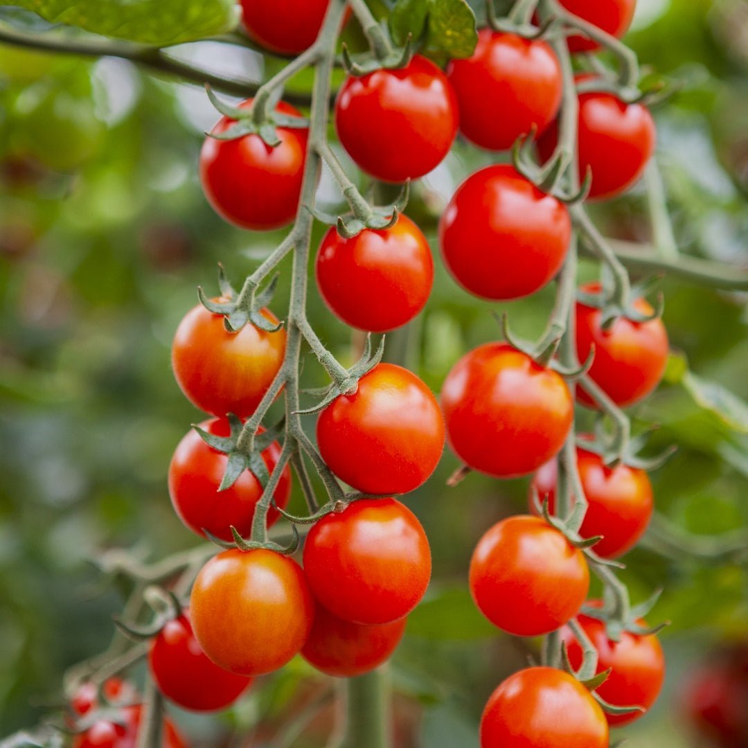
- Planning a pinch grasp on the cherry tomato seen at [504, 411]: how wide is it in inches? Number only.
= 1.1
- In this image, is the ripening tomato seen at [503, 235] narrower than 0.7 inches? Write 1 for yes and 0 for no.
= 0
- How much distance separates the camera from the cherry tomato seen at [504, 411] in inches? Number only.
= 11.5
